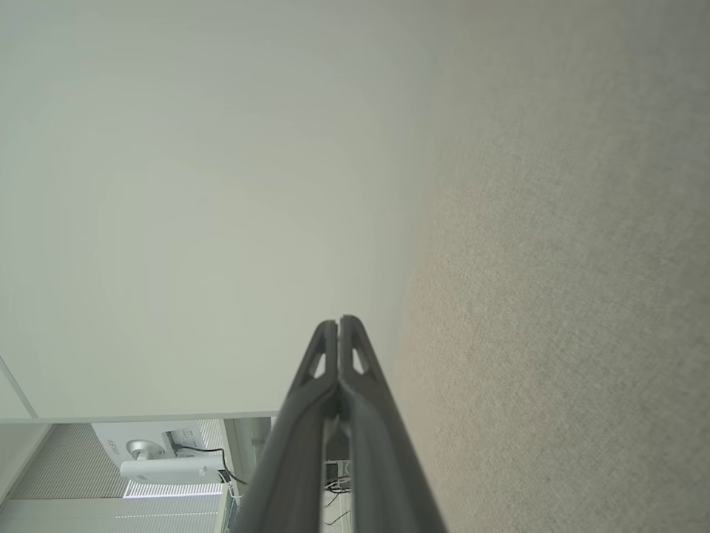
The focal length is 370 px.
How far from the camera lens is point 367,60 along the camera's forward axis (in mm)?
443

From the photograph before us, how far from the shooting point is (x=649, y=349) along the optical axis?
133mm

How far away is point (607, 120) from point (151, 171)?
50.6 centimetres

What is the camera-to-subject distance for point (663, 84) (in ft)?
0.438

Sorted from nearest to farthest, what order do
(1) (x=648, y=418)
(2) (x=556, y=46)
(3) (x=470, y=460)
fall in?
1. (1) (x=648, y=418)
2. (2) (x=556, y=46)
3. (3) (x=470, y=460)

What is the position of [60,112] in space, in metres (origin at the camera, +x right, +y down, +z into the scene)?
(-0.369, -0.194, 0.442)

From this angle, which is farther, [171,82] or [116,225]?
[116,225]

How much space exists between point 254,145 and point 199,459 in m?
0.988

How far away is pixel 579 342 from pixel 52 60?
0.587 meters

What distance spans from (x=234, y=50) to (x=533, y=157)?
0.370 metres

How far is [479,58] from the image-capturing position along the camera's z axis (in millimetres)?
266

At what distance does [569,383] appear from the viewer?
0.559 feet

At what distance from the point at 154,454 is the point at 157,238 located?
83.9 centimetres

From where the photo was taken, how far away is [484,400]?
24.2cm

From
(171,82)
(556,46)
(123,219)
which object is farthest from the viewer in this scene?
(123,219)

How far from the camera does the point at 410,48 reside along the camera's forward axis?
1.473 ft

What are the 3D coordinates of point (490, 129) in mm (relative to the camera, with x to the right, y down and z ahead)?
(88, -89, 248)

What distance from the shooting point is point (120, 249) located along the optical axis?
548 millimetres

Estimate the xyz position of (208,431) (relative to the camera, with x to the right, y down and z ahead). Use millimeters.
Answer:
(-431, 486, 1012)

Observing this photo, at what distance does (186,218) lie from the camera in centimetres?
52.5

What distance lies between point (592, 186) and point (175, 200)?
501 millimetres

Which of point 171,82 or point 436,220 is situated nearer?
point 436,220

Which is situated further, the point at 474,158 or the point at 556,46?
the point at 474,158
